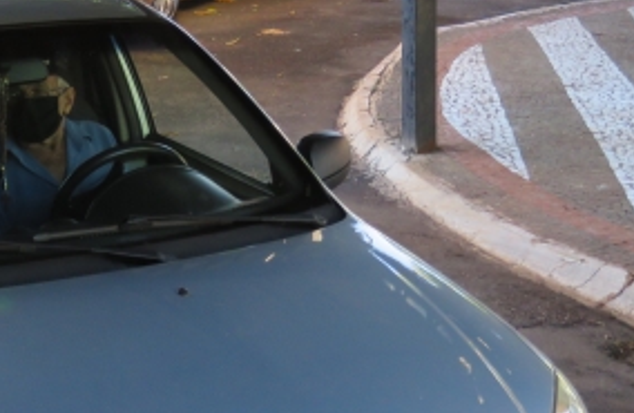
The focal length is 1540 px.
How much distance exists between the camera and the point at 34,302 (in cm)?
353

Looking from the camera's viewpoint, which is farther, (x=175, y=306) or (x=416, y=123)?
(x=416, y=123)

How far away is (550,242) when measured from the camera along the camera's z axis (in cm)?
740

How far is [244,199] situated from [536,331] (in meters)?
2.54

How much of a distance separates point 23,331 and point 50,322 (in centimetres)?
7

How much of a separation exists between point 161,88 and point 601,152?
4.78 m

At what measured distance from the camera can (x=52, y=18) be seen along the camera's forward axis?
427cm

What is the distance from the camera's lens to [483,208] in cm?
796

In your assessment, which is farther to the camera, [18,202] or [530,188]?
[530,188]

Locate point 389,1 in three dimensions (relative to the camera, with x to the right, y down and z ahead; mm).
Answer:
(746, -2110, 15819)

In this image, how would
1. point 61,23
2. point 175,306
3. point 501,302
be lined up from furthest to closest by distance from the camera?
point 501,302 → point 61,23 → point 175,306

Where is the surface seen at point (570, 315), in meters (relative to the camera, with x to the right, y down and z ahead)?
(1.08, 0.47, 6.72)

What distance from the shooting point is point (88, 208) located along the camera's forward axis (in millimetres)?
4078

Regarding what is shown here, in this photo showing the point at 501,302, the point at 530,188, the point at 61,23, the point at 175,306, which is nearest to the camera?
the point at 175,306

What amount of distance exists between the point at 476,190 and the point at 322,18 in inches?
264

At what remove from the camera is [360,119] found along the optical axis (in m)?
10.2

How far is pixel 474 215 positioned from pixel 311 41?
230 inches

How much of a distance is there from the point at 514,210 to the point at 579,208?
1.08 feet

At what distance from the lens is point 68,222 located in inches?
157

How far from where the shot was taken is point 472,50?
1225 cm

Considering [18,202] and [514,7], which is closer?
[18,202]

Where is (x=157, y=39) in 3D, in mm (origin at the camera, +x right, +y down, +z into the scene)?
(-469, -491, 4498)

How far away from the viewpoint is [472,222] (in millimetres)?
7830
